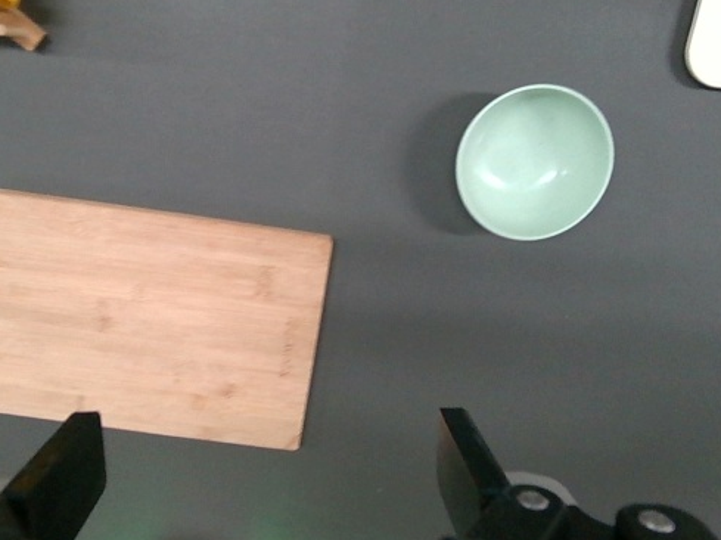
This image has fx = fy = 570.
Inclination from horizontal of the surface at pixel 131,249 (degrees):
0
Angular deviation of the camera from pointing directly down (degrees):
20
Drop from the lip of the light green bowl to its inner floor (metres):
0.045
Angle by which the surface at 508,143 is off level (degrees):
1
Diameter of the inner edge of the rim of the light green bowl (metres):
0.123
